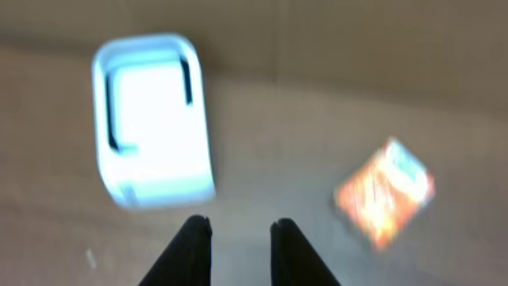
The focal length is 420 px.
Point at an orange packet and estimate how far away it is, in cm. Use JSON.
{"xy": [386, 193], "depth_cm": 37.3}
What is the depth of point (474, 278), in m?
0.34
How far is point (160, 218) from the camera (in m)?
0.38
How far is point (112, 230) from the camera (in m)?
0.37
